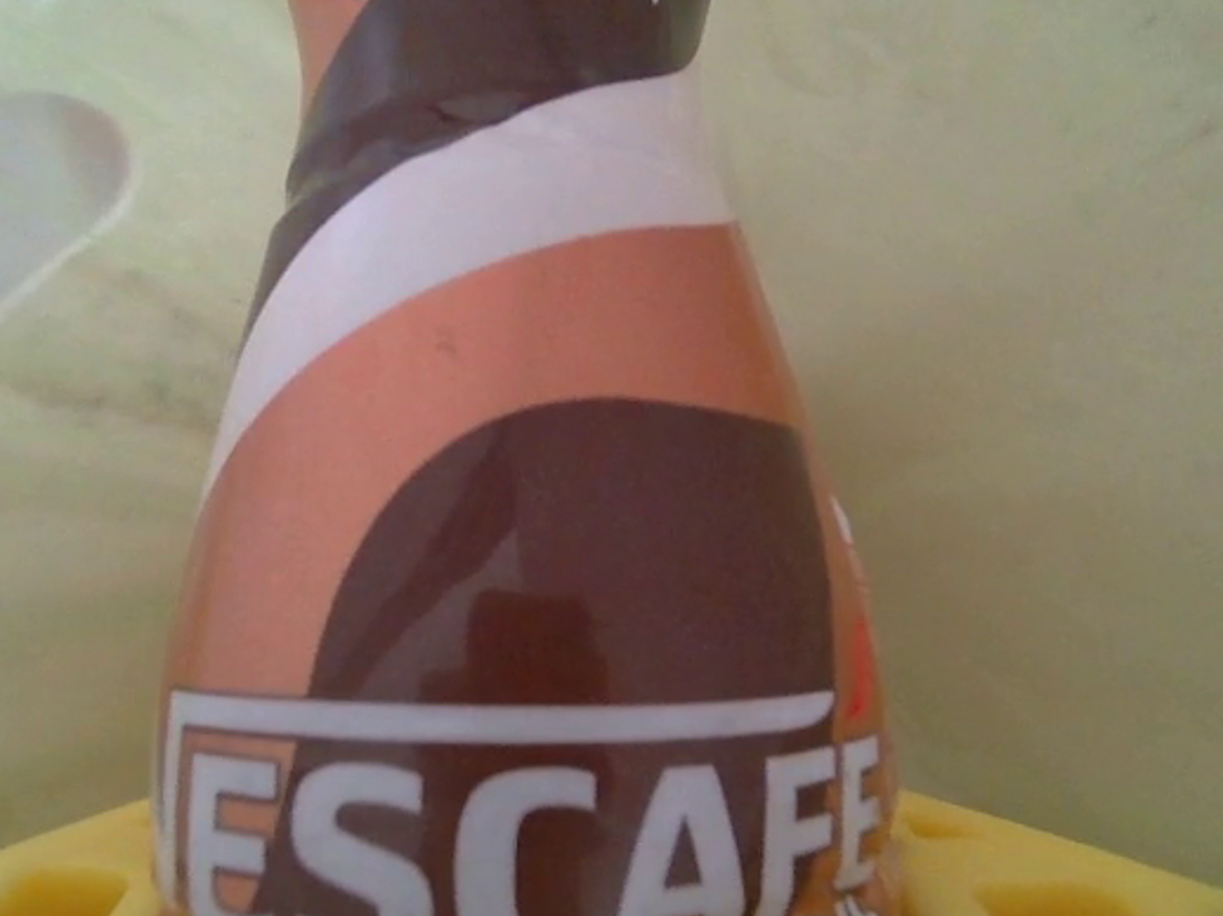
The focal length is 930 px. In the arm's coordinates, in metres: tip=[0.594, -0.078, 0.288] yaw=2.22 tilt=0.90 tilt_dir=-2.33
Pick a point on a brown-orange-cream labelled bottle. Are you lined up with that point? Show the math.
Brown-orange-cream labelled bottle: pixel (530, 763)
Spot straight below the gripper: (565, 818)
Gap right in the picture: about 0.006 m (as if seen from straight overhead; perspective puts the point's pixel left of the landing spot)
Gap up in the picture: about 0.000 m
Picture right, in the arm's axes = (cos(yaw), sin(yaw)) = (cos(2.22), sin(2.22)) = (-0.605, 0.797)
Picture up, in the arm's axes = (-sin(yaw), cos(yaw)) = (-0.797, -0.605)
Move = gap right * picture right + gap up * picture up = 0.006 * (-0.605, 0.797) + 0.000 * (-0.797, -0.605) = (-0.004, 0.005) m
Goal = tip + move = (0.594, -0.078) + (-0.004, 0.005) = (0.590, -0.073) m
Distance to move = sqrt((-0.004)^2 + 0.005^2) = 0.006 m
Lined up (within 0.02 m)? 0.006 < 0.02, so yes
